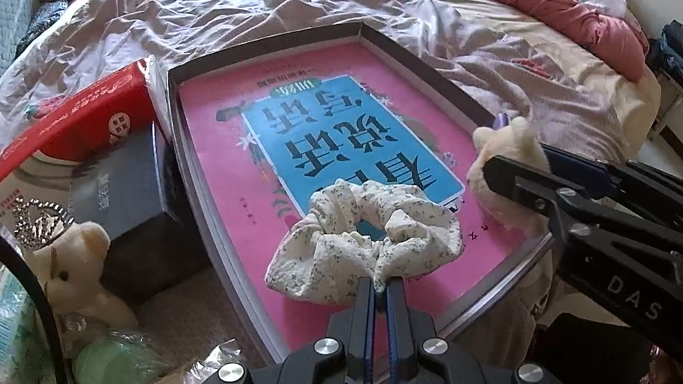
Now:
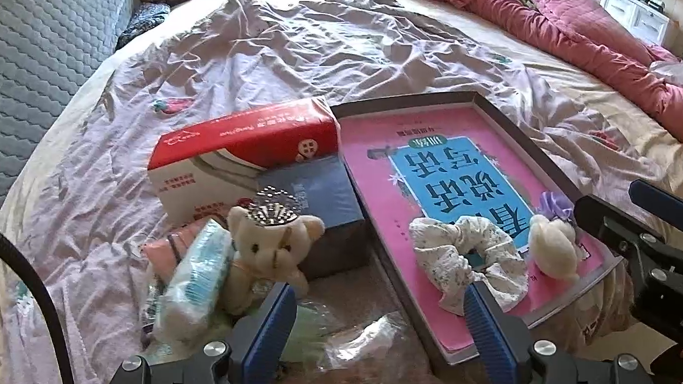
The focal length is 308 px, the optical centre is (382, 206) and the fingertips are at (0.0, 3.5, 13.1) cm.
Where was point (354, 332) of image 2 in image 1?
[183, 373]
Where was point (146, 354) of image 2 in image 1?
out of view
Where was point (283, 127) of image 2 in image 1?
[93, 105]
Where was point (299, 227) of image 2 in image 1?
[73, 242]
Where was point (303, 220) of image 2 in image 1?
[81, 230]
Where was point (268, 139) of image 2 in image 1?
[78, 125]
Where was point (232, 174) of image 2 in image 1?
[51, 178]
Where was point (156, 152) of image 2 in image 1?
out of view
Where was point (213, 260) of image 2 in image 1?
[13, 301]
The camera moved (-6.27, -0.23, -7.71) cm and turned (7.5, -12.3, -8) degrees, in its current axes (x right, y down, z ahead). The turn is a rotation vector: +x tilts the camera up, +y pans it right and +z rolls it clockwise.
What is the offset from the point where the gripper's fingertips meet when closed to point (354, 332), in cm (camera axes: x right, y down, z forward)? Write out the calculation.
Same point in image 1: (183, 373)
Lens distortion: too large to triangulate
Depth by eye ≈ 18.4 cm
Right of the camera ≈ -1.8 cm
Down from the camera ≈ 8.0 cm
From the fingertips = (right, down, depth) - fingertips = (-1.8, 8.0, 18.4) - (0.0, 3.5, 13.1) = (-1.8, 4.5, 5.3) cm
Is that point where the fingertips would close? no
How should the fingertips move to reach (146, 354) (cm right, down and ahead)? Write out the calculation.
Same point in image 1: out of view, so can't triangulate
Depth by eye ≈ 15.1 cm
Right of the camera ≈ -16.8 cm
Down from the camera ≈ 10.5 cm
From the fingertips = (right, down, depth) - fingertips = (-16.8, 10.5, 15.1) - (0.0, 3.5, 13.1) = (-16.8, 7.0, 2.0) cm
Is that point where the fingertips would close? no
